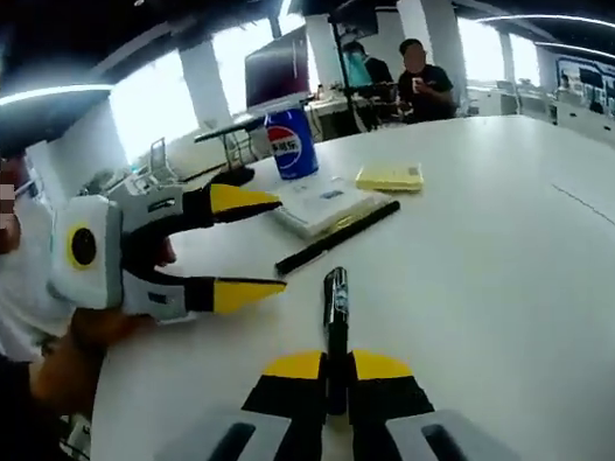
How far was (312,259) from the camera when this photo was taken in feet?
0.791

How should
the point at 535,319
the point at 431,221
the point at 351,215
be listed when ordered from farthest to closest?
1. the point at 351,215
2. the point at 431,221
3. the point at 535,319

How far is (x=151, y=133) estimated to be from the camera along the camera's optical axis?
3126mm

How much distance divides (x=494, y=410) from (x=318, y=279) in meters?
0.168

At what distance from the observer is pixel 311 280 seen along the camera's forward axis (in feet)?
0.700

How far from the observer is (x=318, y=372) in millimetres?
83

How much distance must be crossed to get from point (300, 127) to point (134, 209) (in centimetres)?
34.0

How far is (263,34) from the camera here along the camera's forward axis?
2.781m

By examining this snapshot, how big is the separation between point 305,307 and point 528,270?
0.172 metres

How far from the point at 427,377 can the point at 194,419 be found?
15.3 cm

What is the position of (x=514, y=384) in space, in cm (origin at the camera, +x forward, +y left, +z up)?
(6.8, -9.6, -7.5)

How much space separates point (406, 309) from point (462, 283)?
4.4cm

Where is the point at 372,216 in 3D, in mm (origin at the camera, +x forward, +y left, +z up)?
(256, -69, 15)

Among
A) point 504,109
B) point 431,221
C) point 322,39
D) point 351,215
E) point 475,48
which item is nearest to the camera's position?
point 431,221

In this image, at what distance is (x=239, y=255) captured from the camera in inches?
12.22

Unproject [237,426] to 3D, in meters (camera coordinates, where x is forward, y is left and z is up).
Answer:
(0.048, 0.021, -0.052)

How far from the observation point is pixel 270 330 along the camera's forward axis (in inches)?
6.95

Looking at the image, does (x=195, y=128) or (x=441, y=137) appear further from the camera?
(x=195, y=128)

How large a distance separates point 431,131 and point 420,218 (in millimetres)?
528

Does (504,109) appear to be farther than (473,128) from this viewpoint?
Yes

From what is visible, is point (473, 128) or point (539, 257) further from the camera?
point (473, 128)

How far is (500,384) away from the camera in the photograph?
0.073m

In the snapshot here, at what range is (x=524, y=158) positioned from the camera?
0.264 metres
